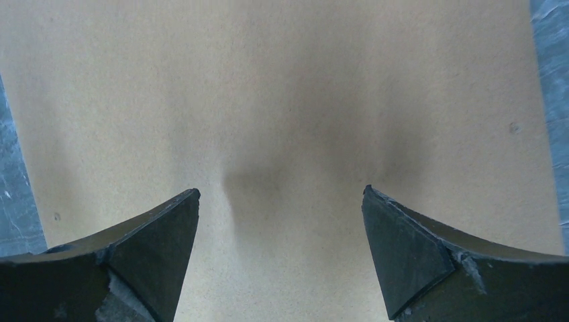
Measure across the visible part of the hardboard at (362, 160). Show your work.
Real size: about 31.7 cm
Endpoints: (25, 160), (550, 160)
Apparent size = 550 - 25 = 525 px
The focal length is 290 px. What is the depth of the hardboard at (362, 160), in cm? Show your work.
Depth = focal length * real size / apparent size = 290 * 31.7 / 525 = 17.5 cm
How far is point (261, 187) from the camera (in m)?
0.17
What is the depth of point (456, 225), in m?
0.16
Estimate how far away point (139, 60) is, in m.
0.18
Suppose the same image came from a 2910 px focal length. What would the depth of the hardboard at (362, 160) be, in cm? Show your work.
Depth = focal length * real size / apparent size = 2910 * 31.7 / 525 = 175.7 cm
